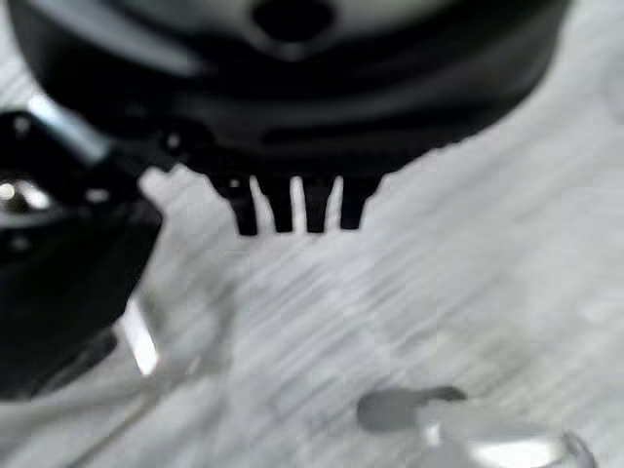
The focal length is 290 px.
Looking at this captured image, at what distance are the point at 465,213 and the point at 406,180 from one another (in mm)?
129

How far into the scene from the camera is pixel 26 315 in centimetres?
7.6

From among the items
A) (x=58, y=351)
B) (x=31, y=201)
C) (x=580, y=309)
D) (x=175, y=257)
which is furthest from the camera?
(x=175, y=257)

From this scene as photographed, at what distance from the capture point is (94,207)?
0.236 ft

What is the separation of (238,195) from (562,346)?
615mm

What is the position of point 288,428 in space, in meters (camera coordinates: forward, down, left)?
(0.585, 0.367, 0.045)

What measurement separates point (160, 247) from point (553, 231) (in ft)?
2.737

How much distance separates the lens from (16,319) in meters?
0.075

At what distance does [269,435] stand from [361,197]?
63.3 cm

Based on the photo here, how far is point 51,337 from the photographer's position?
8.5cm

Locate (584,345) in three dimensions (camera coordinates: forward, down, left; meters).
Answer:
(0.485, 0.170, -0.456)

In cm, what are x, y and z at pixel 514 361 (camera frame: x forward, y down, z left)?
(50.7, 20.3, -35.1)

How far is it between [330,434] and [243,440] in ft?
0.600

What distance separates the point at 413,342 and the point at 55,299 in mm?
566

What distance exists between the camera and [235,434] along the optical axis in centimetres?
60.8

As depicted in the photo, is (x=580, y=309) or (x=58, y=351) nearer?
(x=58, y=351)

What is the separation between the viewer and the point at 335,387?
1.881ft

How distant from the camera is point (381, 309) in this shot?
0.574 metres

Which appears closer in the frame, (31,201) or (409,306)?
(31,201)

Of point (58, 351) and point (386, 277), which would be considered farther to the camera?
point (386, 277)

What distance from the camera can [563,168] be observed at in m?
0.531

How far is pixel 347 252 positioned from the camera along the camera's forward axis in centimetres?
60.9

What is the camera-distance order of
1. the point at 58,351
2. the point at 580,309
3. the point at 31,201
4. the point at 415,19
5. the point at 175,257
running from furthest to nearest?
the point at 175,257 → the point at 580,309 → the point at 58,351 → the point at 31,201 → the point at 415,19
